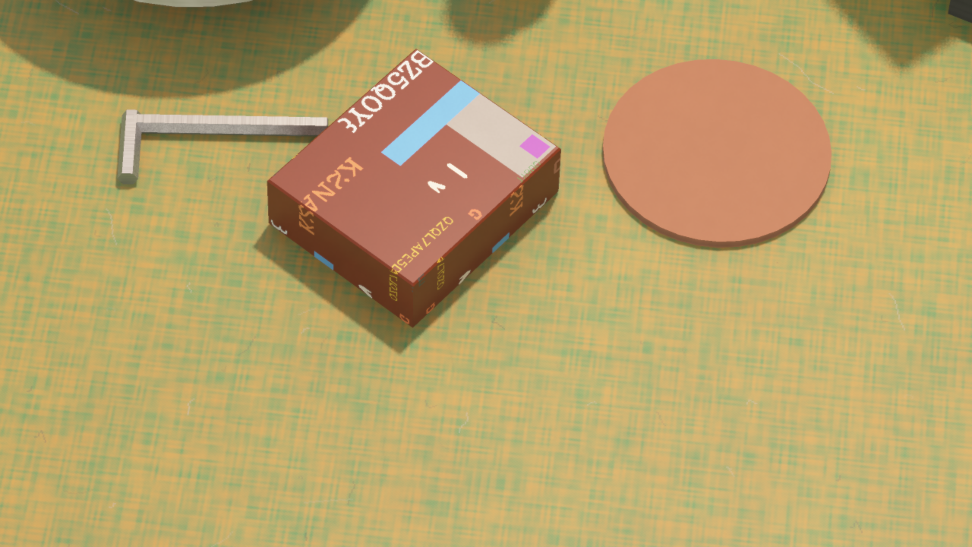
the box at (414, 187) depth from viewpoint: 1.49 metres
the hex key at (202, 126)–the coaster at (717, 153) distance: 0.20 metres
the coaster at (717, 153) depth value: 1.54 metres
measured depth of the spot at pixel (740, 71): 1.56 metres
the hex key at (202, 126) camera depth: 1.54 metres
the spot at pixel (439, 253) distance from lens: 1.48 metres
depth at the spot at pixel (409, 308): 1.48 metres
